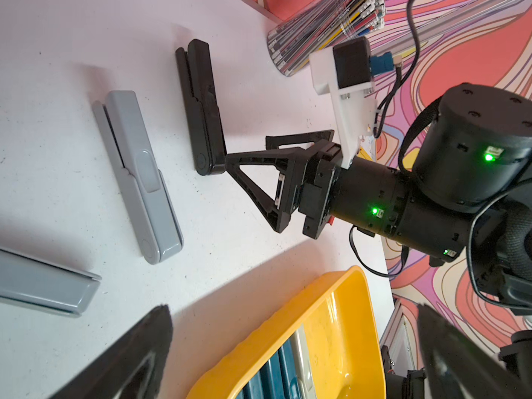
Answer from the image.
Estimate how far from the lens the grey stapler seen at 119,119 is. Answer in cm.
20.8 centimetres
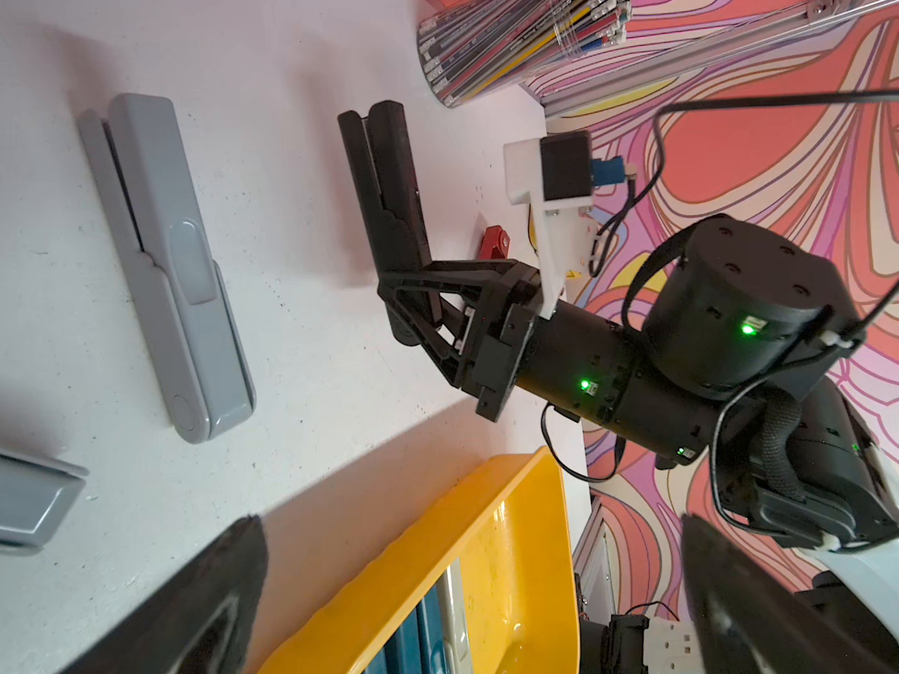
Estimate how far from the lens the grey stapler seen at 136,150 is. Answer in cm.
17.2 centimetres
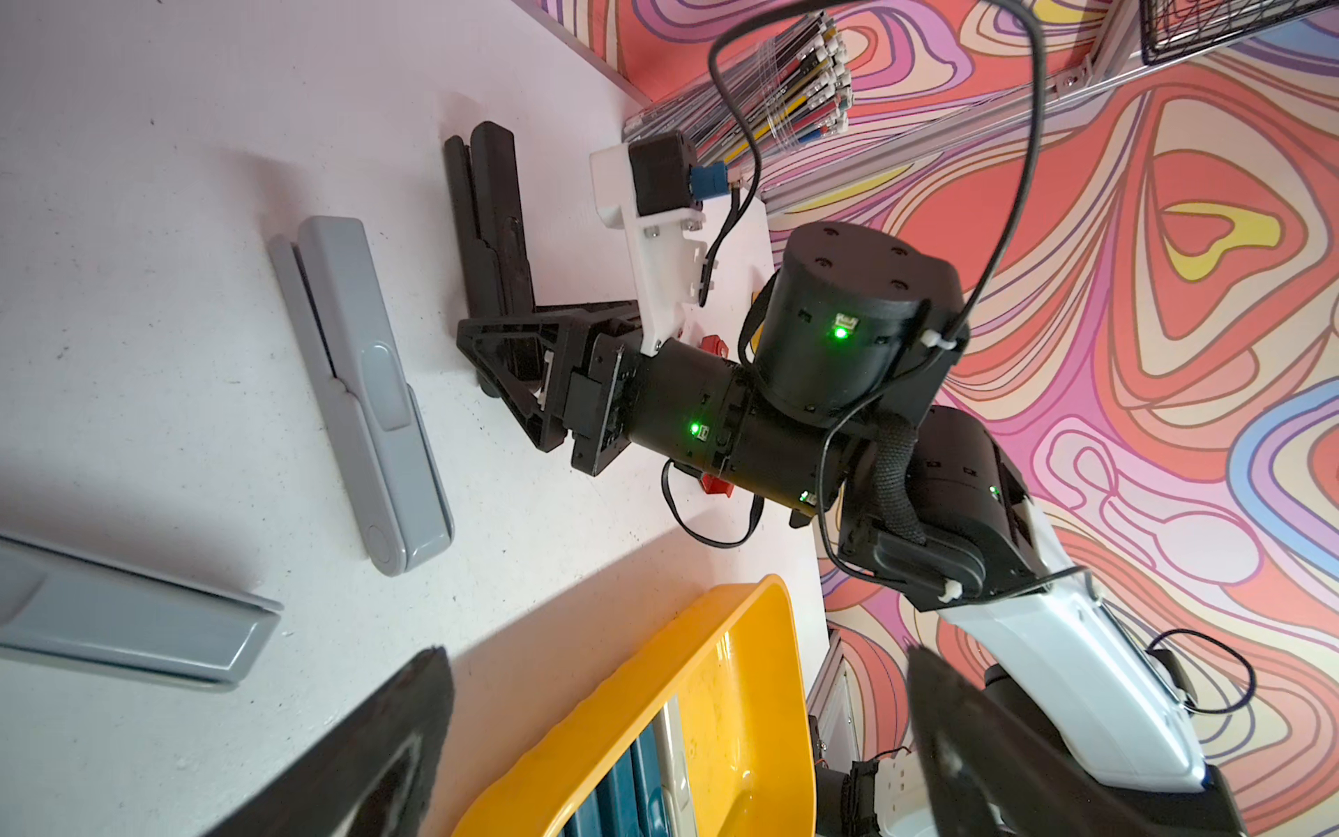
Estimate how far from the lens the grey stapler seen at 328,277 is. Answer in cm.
18.5 centimetres
